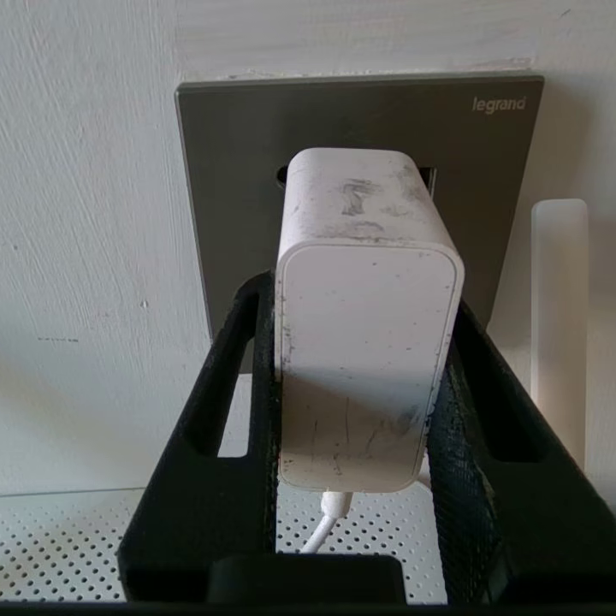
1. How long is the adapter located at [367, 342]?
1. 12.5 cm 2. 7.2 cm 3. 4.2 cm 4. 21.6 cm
2
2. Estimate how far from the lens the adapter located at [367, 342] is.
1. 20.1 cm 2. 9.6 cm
2
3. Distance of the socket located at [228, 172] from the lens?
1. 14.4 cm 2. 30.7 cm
1
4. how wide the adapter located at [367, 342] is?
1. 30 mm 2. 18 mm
1
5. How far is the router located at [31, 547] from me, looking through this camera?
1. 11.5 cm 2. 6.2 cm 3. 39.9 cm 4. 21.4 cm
4
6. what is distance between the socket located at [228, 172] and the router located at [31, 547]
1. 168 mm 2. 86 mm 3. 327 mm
1
